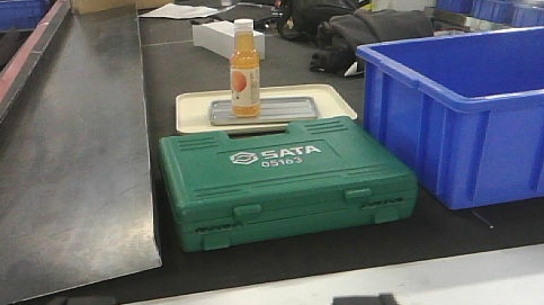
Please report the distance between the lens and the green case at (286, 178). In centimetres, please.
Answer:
Around 77.2 centimetres.
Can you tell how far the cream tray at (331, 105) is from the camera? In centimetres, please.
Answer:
Around 122.4 centimetres.
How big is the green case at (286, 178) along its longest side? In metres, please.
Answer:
Around 0.330 metres.
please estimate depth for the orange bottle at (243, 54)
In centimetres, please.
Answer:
Around 113.5 centimetres.
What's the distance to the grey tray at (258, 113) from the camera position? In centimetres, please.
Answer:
Around 118.6 centimetres.
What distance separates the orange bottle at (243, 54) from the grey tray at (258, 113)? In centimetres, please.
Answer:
Around 12.7 centimetres.
